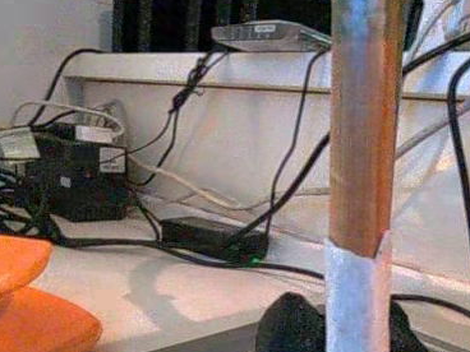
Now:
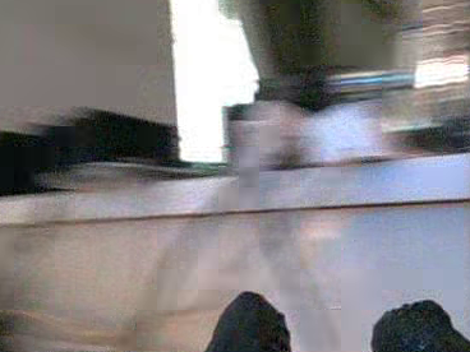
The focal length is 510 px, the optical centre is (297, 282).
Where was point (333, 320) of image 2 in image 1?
out of view
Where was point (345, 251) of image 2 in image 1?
out of view
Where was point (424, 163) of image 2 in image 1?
out of view
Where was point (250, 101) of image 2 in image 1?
out of view
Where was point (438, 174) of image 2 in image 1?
out of view
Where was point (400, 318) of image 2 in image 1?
on the gripper
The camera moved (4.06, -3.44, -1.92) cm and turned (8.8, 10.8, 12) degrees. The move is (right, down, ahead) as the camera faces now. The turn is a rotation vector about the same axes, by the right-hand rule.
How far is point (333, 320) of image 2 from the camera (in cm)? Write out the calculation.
In image 1: out of view, so can't triangulate
Depth by eye ≈ 49.9 cm
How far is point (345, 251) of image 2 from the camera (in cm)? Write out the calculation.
In image 1: out of view, so can't triangulate
Depth by eye ≈ 48.1 cm
